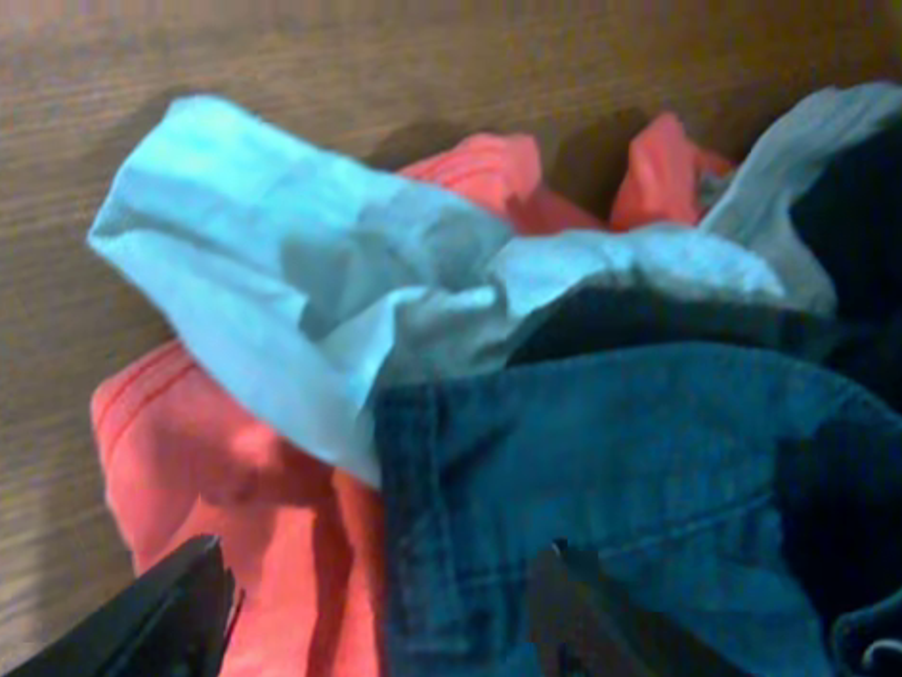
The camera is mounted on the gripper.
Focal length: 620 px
**Which way should the dark navy denim-like garment near column 652, row 477 be pushed to move it toward the nearest side edge of the photo, left or right?**
Right.

**If the light grey-blue garment near column 289, row 268 were shoved to the right across the picture, would it head toward the middle or the edge?**
The middle.

